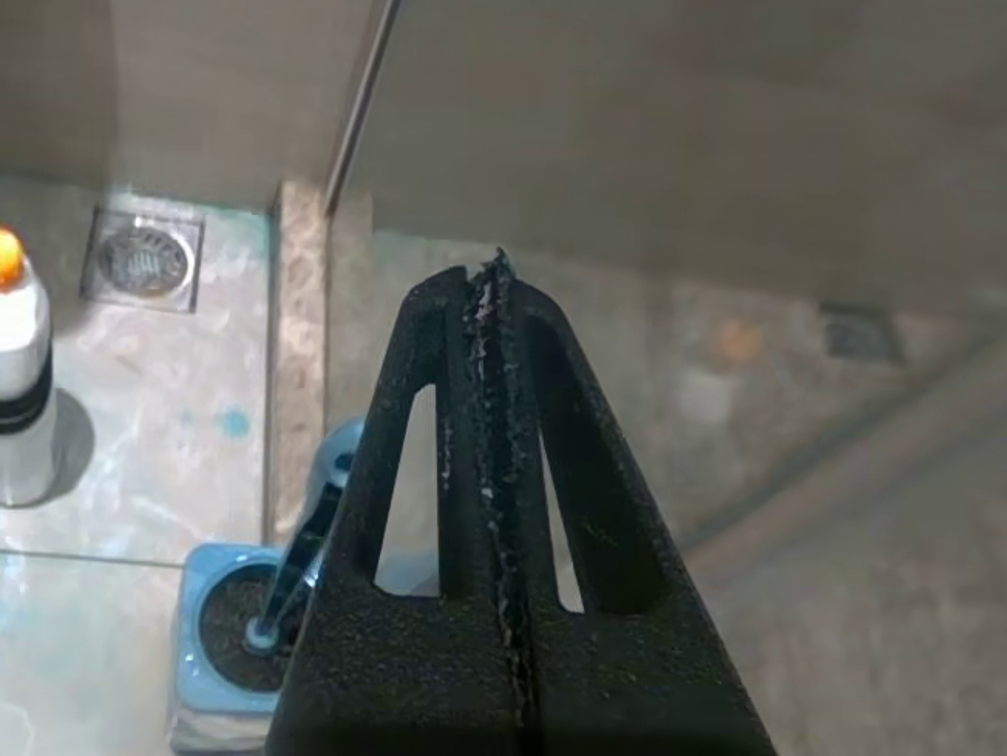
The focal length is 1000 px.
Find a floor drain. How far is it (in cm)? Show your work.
Pixel: (138, 271)
Edges: (89, 253), (194, 267)
Size in pixels = √((194 − 89)² + (267 − 253)²) = 106 px
Real size ≈ 9.4 cm
Depth = focal length × real size / size in pixels = 1000 × 9.4 / 106 = 88.7 cm
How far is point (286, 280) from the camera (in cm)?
88.5
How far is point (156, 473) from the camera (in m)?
0.80
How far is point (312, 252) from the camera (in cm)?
89.6
